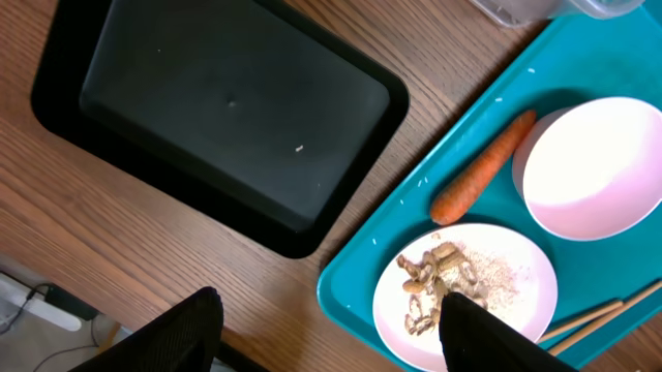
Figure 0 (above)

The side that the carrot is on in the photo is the right.
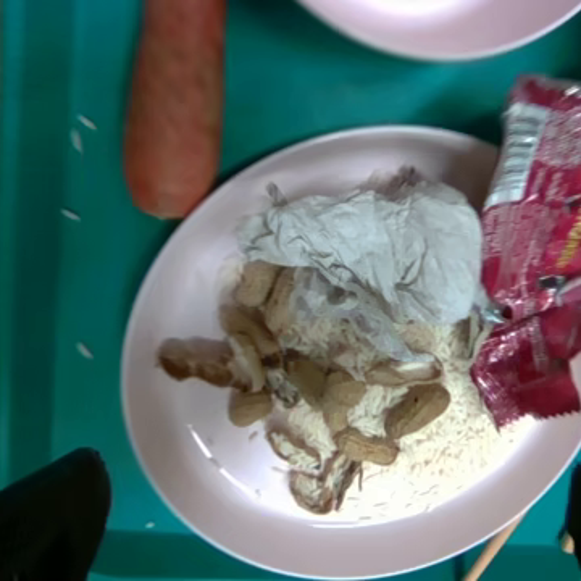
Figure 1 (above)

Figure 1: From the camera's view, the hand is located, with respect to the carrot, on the right.
